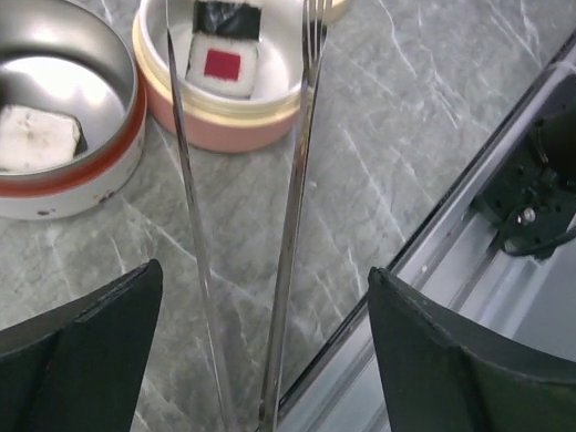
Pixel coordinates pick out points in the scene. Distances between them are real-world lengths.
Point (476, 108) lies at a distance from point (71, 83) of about 314 mm.
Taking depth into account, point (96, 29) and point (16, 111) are 62 mm apart.
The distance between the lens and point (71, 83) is 261 mm.
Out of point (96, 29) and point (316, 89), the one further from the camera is point (316, 89).
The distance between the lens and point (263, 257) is 269 mm.
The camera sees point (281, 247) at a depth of 275 mm.
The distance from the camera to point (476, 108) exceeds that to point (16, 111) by 148 mm.
